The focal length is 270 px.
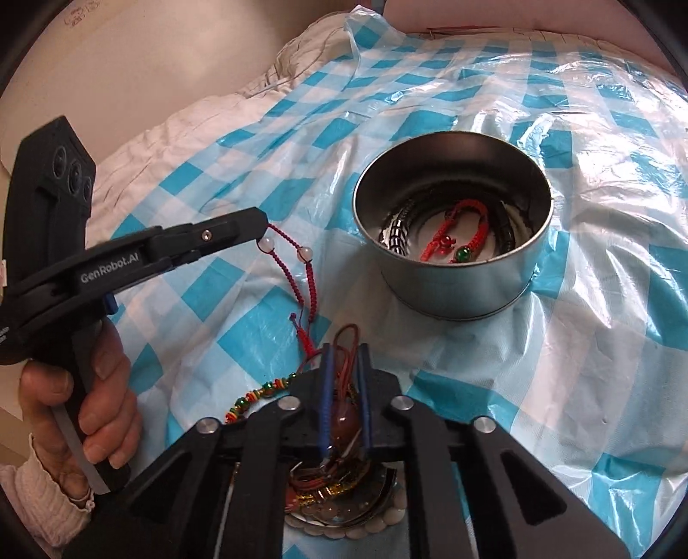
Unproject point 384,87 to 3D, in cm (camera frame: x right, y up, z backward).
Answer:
(6.2, 31.9, -32.9)

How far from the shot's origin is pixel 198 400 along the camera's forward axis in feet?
0.419

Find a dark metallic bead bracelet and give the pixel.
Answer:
(398, 230)

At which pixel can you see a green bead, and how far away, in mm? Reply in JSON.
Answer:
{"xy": [463, 254], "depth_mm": 126}

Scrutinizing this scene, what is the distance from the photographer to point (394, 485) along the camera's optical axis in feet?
0.275

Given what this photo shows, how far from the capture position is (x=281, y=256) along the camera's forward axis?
0.622 feet

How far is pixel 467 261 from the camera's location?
4.92 inches

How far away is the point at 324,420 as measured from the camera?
73 mm

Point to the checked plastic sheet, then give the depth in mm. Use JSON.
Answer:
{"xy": [559, 387], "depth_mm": 80}

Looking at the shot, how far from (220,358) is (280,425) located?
0.094 m

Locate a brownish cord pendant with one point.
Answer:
[344,413]

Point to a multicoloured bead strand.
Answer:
[258,394]

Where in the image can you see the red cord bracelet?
[297,275]

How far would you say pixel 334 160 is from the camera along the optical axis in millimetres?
228

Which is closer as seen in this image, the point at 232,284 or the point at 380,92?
the point at 232,284

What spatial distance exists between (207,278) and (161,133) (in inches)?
16.36

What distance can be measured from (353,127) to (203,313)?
25.2 cm

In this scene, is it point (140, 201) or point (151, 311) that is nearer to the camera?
point (151, 311)

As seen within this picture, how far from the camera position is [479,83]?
23.0cm

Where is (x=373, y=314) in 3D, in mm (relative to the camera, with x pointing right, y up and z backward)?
(15, -14, -144)

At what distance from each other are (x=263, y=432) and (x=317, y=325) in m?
0.090

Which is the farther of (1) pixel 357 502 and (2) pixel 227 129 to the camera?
(2) pixel 227 129

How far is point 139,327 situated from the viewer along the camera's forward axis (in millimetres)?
206
